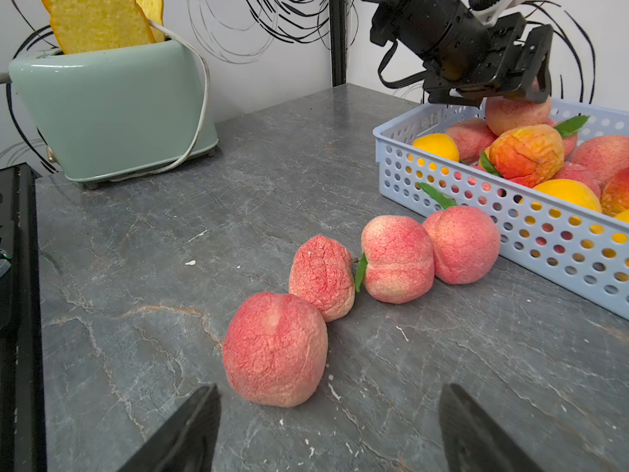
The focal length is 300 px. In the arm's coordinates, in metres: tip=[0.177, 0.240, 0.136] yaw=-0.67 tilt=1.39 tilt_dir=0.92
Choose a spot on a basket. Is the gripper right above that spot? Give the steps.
Basket: pixel (605, 263)
Spot straight below the gripper: below the picture
Offset right in the picture ≈ 0.217 m
Offset up in the picture ≈ 0.135 m
Picture right, in the arm's axes = (cos(yaw), sin(yaw)) = (cos(-0.67), sin(-0.67)) = (0.784, -0.621)
Picture up, in the arm's axes = (-sin(yaw), cos(yaw)) = (0.621, 0.784)
Move = offset right · picture right + offset up · picture up = 0.217 · (0.784, -0.621) + 0.135 · (0.621, 0.784) = (0.254, -0.029) m
Target = tip + move = (0.177, 0.240) + (0.254, -0.029) = (0.431, 0.211) m
Length of the move = √(0.254² + (-0.029)²) = 0.256 m
Lined up (within 0.02 m)? 0.256 ≥ 0.02, so no
